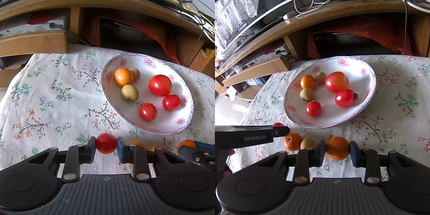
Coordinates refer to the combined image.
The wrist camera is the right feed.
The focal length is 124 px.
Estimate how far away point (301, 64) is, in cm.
35.7
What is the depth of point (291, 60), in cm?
35.8
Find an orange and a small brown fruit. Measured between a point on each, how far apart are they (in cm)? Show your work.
Orange: pixel (338, 148), depth ≈ 12.8 cm
Small brown fruit: pixel (307, 144), depth ≈ 18.4 cm
Difference across the image ≈ 4.7 cm
Depth difference = 18.4 − 12.8 = 5.6 cm
Total distance = √(difference across the image² + depth difference²) = √(4.7² + 5.6²) = 7.3 cm
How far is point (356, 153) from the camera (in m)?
0.101
